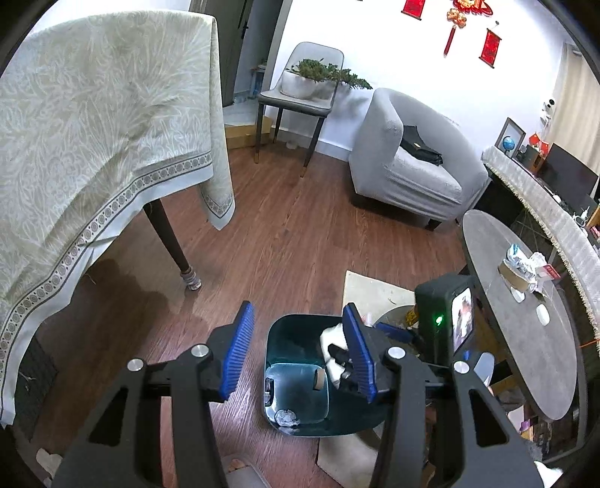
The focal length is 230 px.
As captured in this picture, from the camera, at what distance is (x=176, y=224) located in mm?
861

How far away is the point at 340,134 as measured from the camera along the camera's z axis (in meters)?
1.543

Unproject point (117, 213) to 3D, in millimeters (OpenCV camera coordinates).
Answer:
(-235, -46, 229)

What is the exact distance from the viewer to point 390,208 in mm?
1332

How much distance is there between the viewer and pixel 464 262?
3.819 feet

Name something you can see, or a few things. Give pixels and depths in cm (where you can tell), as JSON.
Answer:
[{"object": "cardboard roll", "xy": [319, 378], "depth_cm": 56.3}, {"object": "round worktop", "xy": [525, 360]}, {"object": "crumpled paper wad", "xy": [286, 417], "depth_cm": 45.5}]

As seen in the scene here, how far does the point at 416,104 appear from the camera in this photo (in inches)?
45.94

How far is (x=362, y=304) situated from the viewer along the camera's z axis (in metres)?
0.805

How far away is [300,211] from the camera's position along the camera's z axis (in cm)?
109.8

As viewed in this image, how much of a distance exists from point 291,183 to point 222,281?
73.6 cm

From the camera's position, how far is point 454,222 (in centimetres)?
149.3

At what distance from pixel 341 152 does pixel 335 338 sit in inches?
63.67

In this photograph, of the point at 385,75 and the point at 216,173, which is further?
the point at 385,75

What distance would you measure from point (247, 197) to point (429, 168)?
3.154ft

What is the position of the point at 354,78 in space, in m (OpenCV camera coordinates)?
(0.338, -1.021, 1.075)

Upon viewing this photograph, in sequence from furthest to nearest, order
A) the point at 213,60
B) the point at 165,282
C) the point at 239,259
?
the point at 239,259, the point at 165,282, the point at 213,60

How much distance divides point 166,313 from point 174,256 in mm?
200

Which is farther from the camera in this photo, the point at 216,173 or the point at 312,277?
the point at 312,277
